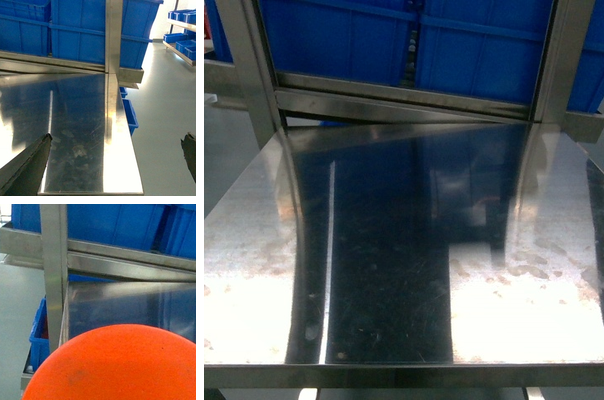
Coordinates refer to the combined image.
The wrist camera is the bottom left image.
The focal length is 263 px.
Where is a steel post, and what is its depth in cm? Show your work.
Location: (53, 251)
Edges: (42, 256), (66, 255)
Apparent span = √((66 - 42)² + (256 - 255)²) = 24 px
Real span ≈ 6.3 cm
Distance = focal length × real span / apparent span = 263 × 6.3 / 24 = 69.0 cm
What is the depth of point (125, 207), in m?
0.774
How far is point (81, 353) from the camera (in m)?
0.073
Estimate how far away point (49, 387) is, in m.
0.069
